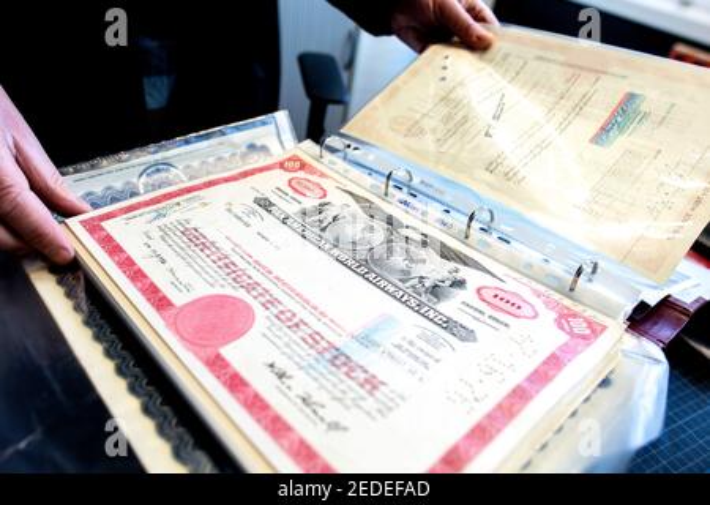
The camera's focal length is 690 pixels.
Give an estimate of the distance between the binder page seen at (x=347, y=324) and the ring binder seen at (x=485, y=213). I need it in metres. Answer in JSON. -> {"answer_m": 0.154}
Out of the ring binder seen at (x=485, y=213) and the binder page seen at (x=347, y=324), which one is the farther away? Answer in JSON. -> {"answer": "ring binder"}
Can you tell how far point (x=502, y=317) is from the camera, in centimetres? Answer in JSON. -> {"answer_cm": 40.4}
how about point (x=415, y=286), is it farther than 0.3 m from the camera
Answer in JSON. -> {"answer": true}
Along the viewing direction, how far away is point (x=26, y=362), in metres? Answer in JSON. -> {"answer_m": 0.369}
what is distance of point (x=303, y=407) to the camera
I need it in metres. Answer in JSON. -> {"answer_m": 0.338}
